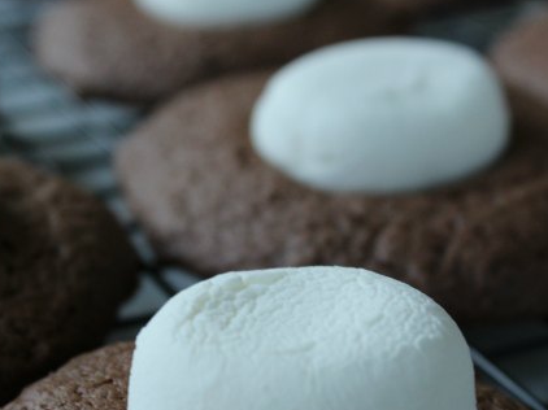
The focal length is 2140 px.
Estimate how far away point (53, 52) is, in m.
0.379
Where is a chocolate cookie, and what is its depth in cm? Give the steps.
Pixel: (182, 52)
Endpoints: (37, 52), (395, 26)
Size in pixels = √((395 - 37)² + (52 - 26)²) = 359 px
True size ≈ 6.2 cm
Depth = focal length × true size / size in pixels = 2140 × 6.2 / 359 = 37.0 cm
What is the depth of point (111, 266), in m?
0.295
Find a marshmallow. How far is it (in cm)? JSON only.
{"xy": [305, 397], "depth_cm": 22.8}
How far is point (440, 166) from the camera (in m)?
0.301
